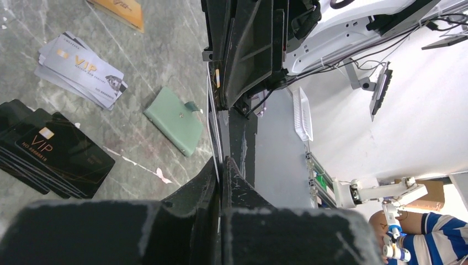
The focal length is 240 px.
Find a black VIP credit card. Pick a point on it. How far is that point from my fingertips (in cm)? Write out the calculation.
Where the fingertips would meet: pixel (223, 162), depth ≈ 14.9 cm
Black VIP credit card: pixel (54, 143), depth ≈ 24.8 cm
Ahead = object depth - fingertip depth = 24.8 - 14.9 = 9.9 cm
Right of the fingertips ≈ -18.3 cm
Down from the fingertips ≈ -0.8 cm
Distance = √(ahead² + right² + down²) = √(9.9² + (-18.3)² + (-0.8)²) = 20.8 cm
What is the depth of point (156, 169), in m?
0.355
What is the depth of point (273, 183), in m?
0.660
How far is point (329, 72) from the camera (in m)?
1.170
